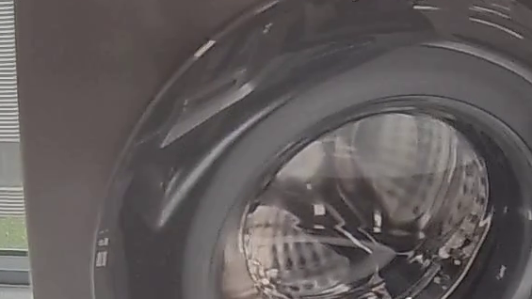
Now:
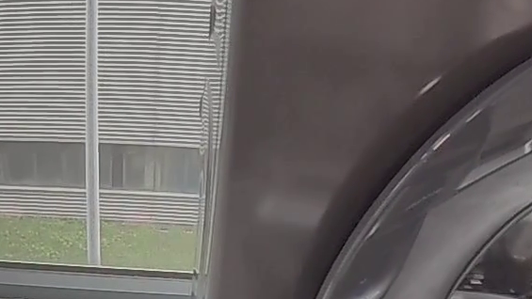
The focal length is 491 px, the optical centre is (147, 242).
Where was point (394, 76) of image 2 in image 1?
[143, 48]
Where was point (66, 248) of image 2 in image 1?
[2, 232]
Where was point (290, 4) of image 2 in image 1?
[52, 0]
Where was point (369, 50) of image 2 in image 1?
[119, 29]
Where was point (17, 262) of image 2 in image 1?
out of view
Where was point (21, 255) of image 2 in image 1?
out of view
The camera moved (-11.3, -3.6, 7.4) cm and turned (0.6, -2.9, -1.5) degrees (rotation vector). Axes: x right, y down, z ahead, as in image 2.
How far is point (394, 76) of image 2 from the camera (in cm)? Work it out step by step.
In image 1: (143, 48)
Lens distortion: too large to triangulate
Depth: about 23.3 cm
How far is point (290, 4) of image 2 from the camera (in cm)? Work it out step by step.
In image 1: (52, 0)
Lens distortion: too large to triangulate
Depth: about 22.4 cm
